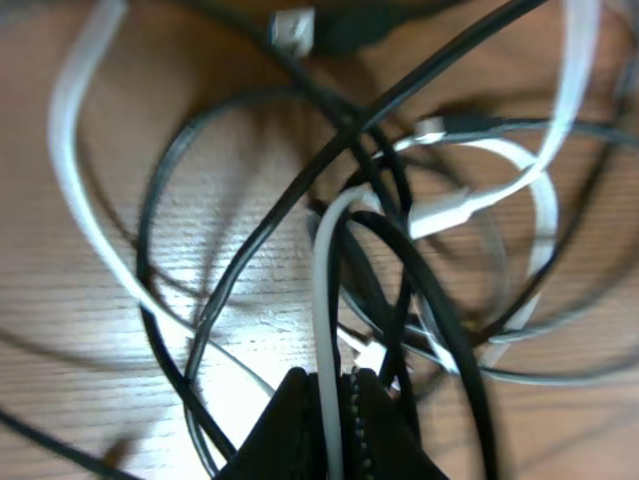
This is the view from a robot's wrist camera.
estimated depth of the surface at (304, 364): 19 centimetres.
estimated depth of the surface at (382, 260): 18 centimetres.
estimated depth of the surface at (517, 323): 21 centimetres.
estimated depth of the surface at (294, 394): 8 centimetres.
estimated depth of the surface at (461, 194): 17 centimetres.
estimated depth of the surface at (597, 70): 17 centimetres.
